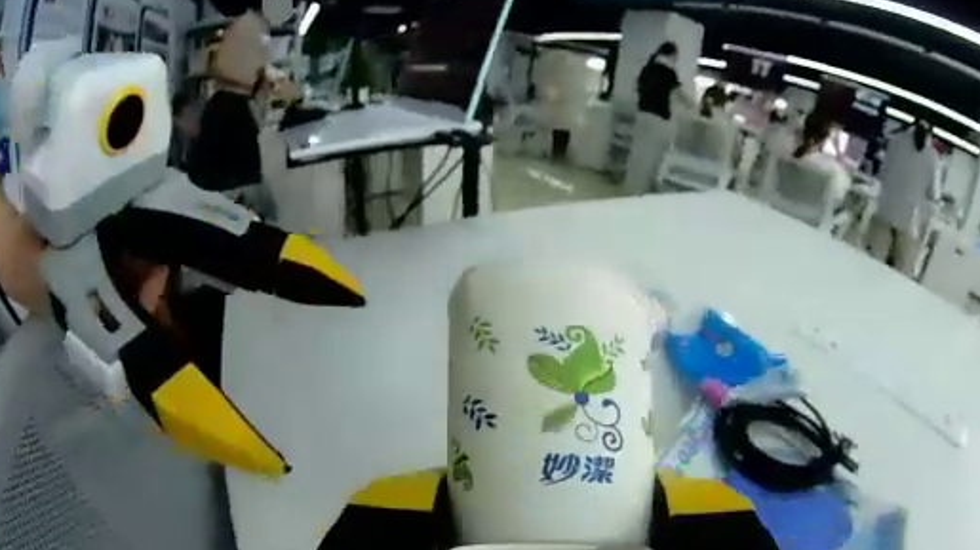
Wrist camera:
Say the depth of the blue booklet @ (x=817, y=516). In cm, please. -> 19.3 cm
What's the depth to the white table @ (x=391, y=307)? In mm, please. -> 388 mm
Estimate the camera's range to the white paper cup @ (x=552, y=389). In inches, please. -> 3.5 in
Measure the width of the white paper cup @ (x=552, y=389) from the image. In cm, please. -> 5.1 cm
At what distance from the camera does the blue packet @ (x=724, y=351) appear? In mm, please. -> 336 mm
